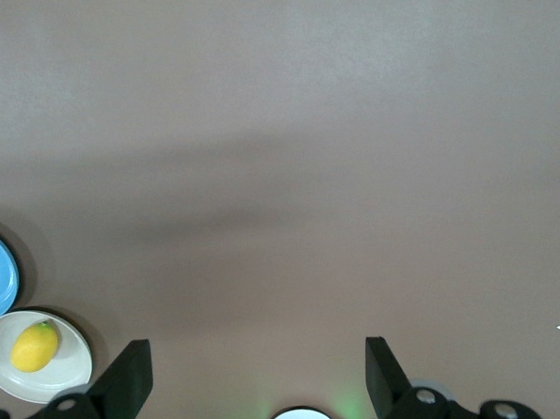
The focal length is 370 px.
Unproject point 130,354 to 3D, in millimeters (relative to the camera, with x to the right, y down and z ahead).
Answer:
(-55, 54, 134)

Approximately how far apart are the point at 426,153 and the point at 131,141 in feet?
1.429

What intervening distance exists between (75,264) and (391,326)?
21.25 inches

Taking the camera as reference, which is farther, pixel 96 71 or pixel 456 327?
pixel 456 327

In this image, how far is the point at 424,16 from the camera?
47.7cm

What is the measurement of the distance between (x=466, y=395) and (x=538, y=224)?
34.3 cm

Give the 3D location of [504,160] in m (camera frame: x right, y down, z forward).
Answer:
(0.333, -0.073, 0.531)

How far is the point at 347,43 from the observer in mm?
490

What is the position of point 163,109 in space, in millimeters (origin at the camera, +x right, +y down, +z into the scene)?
(-167, -144, 523)

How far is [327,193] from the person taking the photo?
0.554 m

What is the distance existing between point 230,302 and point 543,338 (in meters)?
0.546

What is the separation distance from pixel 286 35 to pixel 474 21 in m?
0.250

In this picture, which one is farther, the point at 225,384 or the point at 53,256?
the point at 225,384

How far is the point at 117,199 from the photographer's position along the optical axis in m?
0.565

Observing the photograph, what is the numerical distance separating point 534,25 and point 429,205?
0.273 meters

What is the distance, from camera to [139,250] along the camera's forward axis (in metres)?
0.590

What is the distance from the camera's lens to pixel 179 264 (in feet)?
1.952

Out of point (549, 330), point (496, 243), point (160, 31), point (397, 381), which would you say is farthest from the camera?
point (549, 330)

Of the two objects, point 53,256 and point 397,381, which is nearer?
point 397,381

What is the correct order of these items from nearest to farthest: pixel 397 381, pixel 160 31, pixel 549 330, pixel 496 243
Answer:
pixel 397 381
pixel 160 31
pixel 496 243
pixel 549 330

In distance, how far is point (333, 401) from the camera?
2.198ft

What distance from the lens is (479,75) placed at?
1.631 feet

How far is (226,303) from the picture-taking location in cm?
61.4
